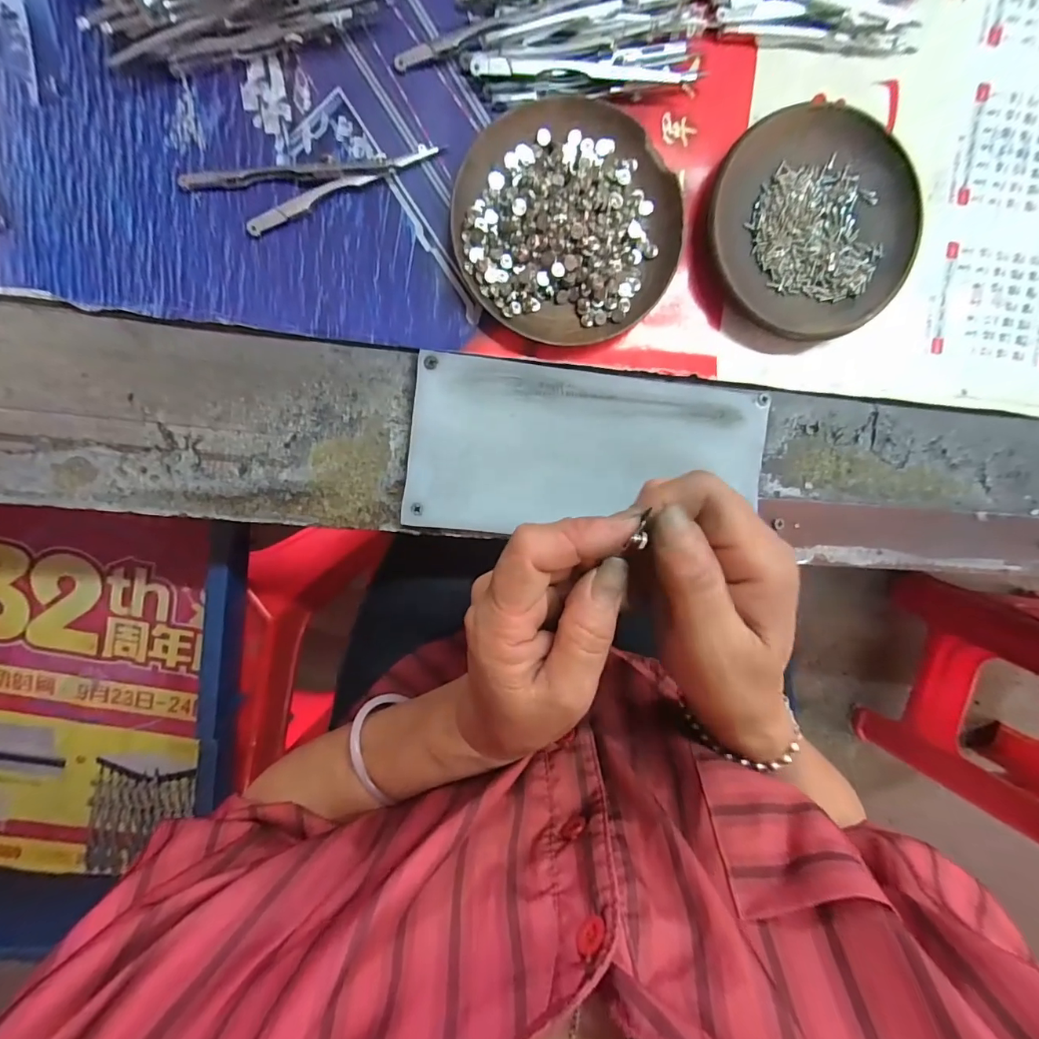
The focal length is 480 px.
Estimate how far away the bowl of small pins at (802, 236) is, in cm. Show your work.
Edge pixels: (813, 101), (813, 343)
Real size ≈ 13.0 cm
Apparent size = 343 − 101 = 242 px
Depth = focal length × real size / apparent size = 480 × 13.0 / 242 = 25.8 cm
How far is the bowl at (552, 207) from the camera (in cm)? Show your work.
Edge pixels: (566, 96), (566, 347)
Real size ≈ 12.8 cm
Apparent size = 347 − 96 = 251 px
Depth = focal length × real size / apparent size = 480 × 12.8 / 251 = 24.5 cm
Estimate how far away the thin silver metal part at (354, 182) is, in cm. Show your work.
Edge pixels: (246, 232), (436, 146)
Real size ≈ 10.6 cm
Apparent size = √((436 − 246)² + (232 − 146)²) = 209 px
Depth = focal length × real size / apparent size = 480 × 10.6 / 209 = 24.3 cm
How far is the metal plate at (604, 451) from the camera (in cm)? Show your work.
Edge pixels: (409, 435), (761, 474)
Real size ≈ 19.6 cm
Apparent size = √((761 − 409)² + (474 − 435)²) = 354 px
Depth = focal length × real size / apparent size = 480 × 19.6 / 354 = 26.6 cm
